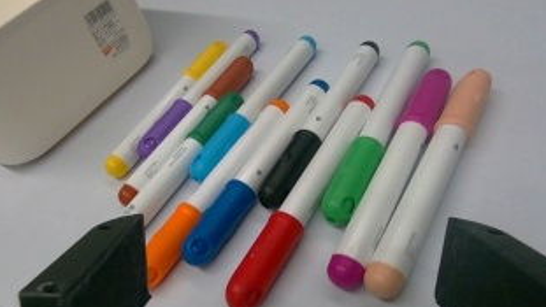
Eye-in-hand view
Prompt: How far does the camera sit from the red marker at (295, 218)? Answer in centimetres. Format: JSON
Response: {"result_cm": 17.5}

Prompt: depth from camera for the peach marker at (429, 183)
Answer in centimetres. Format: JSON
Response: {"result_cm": 16.9}

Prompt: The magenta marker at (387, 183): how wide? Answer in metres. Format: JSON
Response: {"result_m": 0.013}

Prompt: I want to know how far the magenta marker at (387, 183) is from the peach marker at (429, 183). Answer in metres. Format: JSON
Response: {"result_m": 0.018}

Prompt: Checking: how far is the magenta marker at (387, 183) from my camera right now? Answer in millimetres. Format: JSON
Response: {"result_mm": 174}

